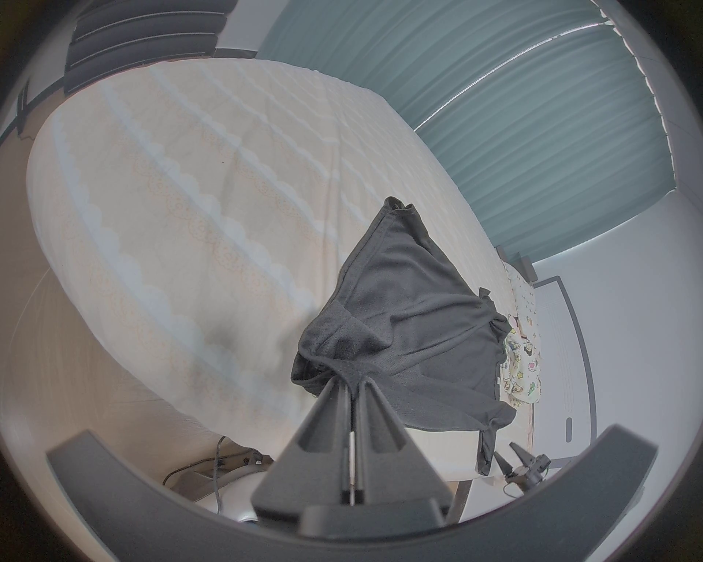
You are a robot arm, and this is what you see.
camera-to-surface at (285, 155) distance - 19.6 centimetres.
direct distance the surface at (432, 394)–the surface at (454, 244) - 41.0 centimetres.
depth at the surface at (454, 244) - 48.4 centimetres.
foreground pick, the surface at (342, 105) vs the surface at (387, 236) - The surface at (387, 236).
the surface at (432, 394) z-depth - 21.3 centimetres.
